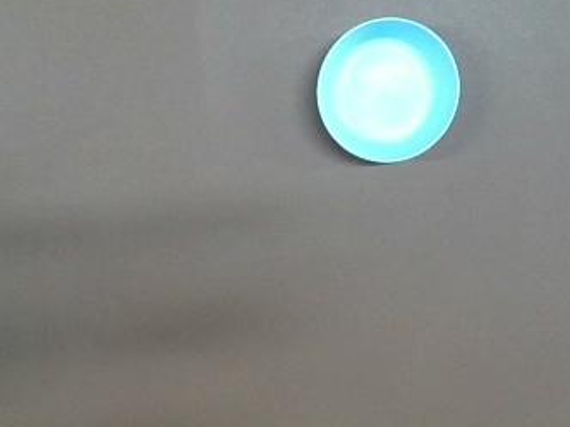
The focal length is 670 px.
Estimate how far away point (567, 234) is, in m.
0.629
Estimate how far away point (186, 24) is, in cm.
60.2
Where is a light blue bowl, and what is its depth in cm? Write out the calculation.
Position in the image: (387, 84)
Endpoints: (388, 18), (388, 162)
Size in the image = 162 - 18 = 144 px
True size ≈ 12.5 cm
Distance from the camera = focal length × true size / size in the image = 670 × 12.5 / 144 = 58.2 cm
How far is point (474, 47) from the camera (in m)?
0.596
